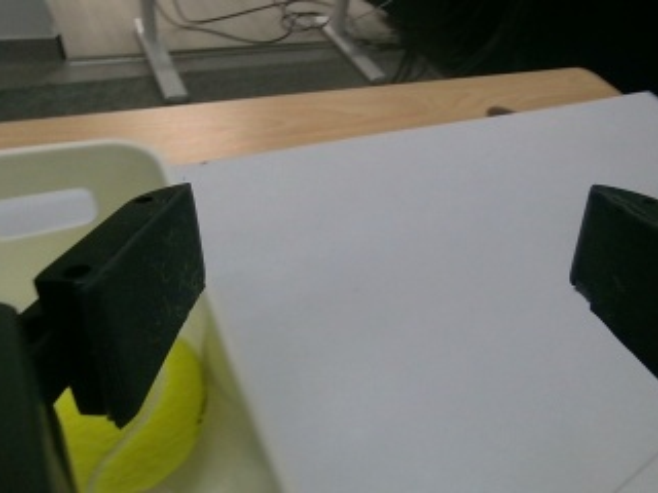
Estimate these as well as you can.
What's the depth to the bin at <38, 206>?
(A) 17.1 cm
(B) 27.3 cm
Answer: (B)
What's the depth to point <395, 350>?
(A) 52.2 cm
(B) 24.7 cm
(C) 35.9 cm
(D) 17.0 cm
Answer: (B)
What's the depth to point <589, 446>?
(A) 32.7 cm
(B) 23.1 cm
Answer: (B)
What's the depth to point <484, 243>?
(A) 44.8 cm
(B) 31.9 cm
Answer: (B)
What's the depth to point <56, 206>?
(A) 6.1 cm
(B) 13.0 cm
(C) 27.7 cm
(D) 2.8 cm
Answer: (C)
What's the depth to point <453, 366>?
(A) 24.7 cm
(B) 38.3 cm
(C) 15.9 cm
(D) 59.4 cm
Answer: (A)
